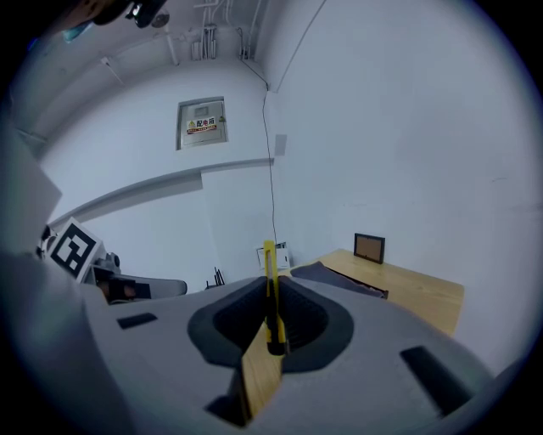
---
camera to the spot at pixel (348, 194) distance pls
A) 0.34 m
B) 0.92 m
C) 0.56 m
C) 0.56 m
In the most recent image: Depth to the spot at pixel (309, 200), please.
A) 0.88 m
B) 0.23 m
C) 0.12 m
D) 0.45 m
A) 0.88 m
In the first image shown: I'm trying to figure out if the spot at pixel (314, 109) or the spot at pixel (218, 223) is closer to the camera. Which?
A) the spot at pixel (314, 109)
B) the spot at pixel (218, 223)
A) the spot at pixel (314, 109)
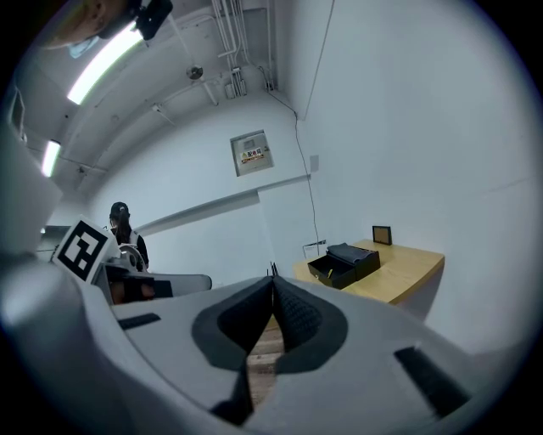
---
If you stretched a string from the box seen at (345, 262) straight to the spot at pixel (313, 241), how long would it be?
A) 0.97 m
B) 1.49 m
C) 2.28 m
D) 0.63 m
A) 0.97 m
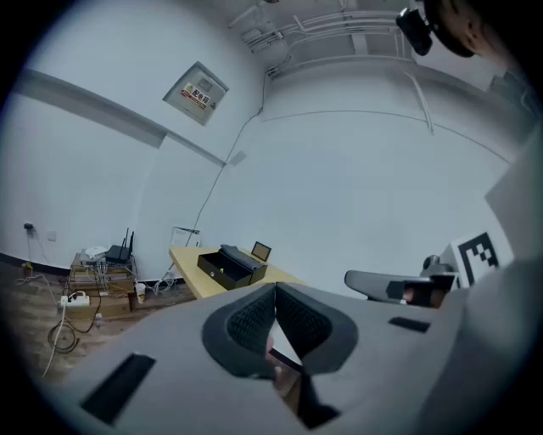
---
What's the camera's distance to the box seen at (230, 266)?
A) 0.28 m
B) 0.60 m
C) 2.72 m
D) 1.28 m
B) 0.60 m
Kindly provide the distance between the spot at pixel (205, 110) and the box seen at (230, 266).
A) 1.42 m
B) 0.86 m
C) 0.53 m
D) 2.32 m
A) 1.42 m
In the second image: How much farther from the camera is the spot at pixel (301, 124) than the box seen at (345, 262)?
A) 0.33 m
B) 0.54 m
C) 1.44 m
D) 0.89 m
D) 0.89 m
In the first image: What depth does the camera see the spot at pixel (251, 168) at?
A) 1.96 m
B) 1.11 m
B) 1.11 m
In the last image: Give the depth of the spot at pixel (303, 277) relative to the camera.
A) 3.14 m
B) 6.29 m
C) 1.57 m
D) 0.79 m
D) 0.79 m
